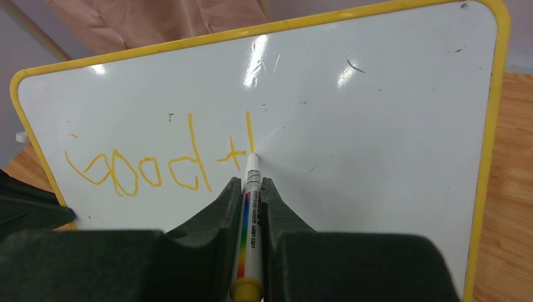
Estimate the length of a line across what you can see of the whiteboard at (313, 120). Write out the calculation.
Real size ≈ 32.6 cm
Opposite edges: (23, 72), (481, 149)
Apparent size = √((481 - 23)² + (149 - 72)²) = 464 px
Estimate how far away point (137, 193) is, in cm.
22.9
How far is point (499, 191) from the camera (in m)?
0.31
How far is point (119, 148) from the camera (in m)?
0.22
